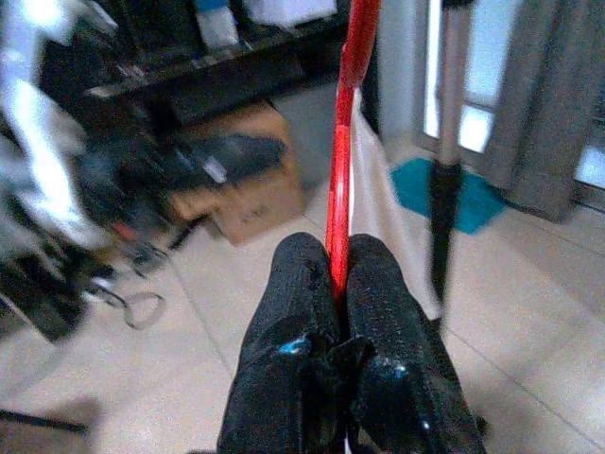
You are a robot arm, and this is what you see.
pixel [155, 81] to pixel [457, 167] depth separation	0.659 meters
range delta pixel [461, 102] minus pixel [351, 340]	0.246 meters
farther from camera (pixel [375, 288] vs pixel [173, 24])	Pixel [173, 24]
